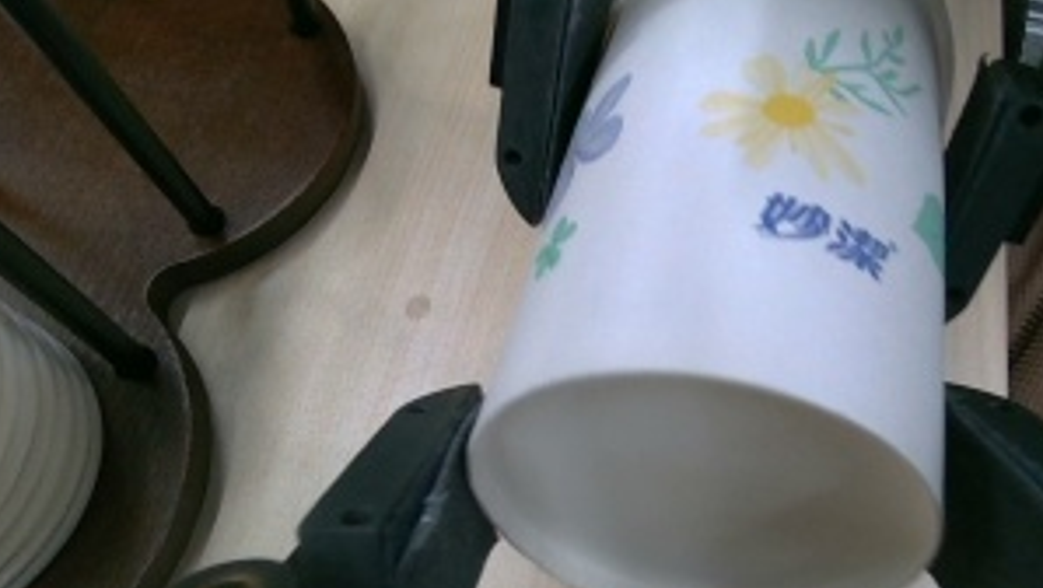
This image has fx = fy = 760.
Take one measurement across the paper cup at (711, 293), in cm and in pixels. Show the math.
Physical size ~ 4.6 cm
Edge pixels: (529, 291), (938, 297)
Apparent size = sqrt((938 - 529)**2 + (297 - 291)**2) = 409 px
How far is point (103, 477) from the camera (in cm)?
15.4
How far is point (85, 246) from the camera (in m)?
0.173
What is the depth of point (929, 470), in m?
0.075
